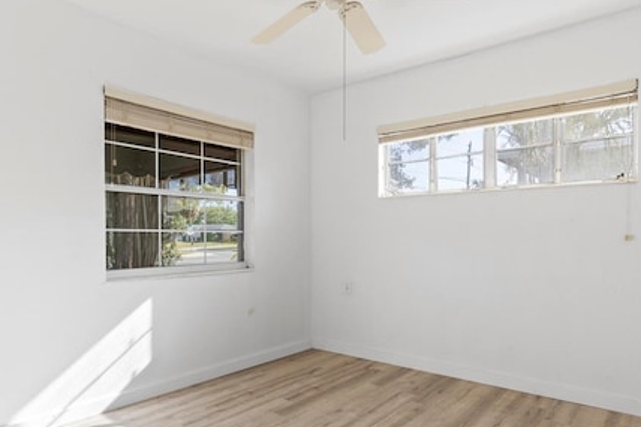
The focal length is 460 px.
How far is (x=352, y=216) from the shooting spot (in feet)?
14.9

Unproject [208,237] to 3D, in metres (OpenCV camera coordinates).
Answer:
(-0.97, 0.22, 3.91)

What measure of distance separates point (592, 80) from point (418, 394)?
254 cm

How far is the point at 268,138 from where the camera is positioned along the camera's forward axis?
4387 mm

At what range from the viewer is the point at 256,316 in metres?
4.17

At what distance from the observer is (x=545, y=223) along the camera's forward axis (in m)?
3.46

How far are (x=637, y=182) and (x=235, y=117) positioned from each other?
3047 millimetres

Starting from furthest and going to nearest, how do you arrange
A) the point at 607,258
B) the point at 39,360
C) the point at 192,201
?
the point at 192,201 → the point at 607,258 → the point at 39,360

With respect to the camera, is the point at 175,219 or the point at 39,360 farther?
the point at 175,219

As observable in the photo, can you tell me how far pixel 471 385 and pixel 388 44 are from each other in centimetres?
275

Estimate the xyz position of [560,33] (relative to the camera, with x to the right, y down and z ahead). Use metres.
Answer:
(1.71, -1.27, 3.48)

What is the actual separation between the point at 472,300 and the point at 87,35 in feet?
11.3

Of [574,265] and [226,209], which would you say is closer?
[574,265]

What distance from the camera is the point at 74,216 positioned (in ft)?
9.55

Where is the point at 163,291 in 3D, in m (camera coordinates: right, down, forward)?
(-1.20, 0.60, 3.40)

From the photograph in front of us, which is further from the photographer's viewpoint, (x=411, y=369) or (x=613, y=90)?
(x=411, y=369)

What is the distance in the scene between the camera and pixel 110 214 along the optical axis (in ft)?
10.5

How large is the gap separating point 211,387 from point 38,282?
1509 millimetres

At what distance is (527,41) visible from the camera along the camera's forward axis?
362cm

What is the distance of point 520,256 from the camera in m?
3.55

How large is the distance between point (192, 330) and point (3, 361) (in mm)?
1350

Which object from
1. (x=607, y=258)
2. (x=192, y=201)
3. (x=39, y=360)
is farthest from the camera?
(x=192, y=201)

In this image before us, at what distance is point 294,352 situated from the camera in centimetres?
450
